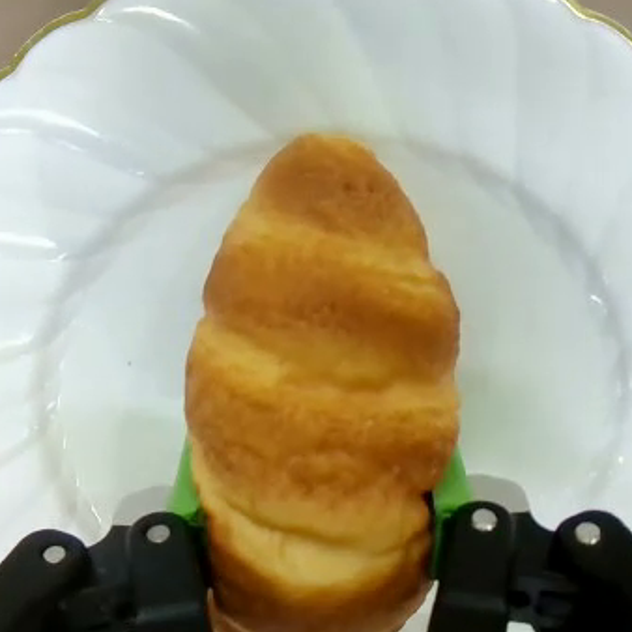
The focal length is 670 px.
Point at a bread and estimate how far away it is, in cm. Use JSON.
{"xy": [320, 391], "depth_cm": 10.7}
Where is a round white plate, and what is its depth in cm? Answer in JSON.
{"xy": [567, 180], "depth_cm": 13.1}
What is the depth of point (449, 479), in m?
0.115
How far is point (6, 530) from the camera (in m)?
0.163
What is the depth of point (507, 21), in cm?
11.9
